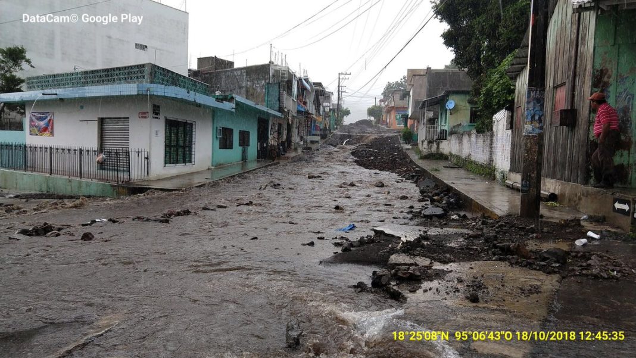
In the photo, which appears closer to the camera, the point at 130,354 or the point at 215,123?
the point at 130,354

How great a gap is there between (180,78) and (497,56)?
13216 millimetres

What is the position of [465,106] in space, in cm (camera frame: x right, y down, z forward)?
(1016, -497, 2706)

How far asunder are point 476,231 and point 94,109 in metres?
13.6

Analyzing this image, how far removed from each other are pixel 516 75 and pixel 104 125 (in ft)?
45.3

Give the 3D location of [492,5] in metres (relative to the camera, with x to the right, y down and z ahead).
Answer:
(7.76, -7.69, 17.42)

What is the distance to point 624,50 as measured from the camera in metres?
6.52

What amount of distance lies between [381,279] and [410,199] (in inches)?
278

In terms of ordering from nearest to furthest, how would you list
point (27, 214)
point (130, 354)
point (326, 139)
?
1. point (130, 354)
2. point (27, 214)
3. point (326, 139)

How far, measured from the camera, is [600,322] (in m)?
3.09

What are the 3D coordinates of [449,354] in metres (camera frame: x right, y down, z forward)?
(0.93, 1.23, 2.75)

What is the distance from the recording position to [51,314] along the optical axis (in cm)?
354

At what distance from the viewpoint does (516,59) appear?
408 inches

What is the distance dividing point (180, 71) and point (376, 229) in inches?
1366

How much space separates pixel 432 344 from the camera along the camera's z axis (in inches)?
114

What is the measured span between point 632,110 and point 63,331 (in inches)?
325

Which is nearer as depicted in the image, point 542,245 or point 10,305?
point 10,305

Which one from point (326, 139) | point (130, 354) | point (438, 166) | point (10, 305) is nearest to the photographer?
point (130, 354)

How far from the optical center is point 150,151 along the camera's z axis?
43.3 feet

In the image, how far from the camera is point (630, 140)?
21.0 ft

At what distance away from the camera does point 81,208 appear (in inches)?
374

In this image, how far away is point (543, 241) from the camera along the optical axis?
5.29 m

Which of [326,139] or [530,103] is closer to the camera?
[530,103]
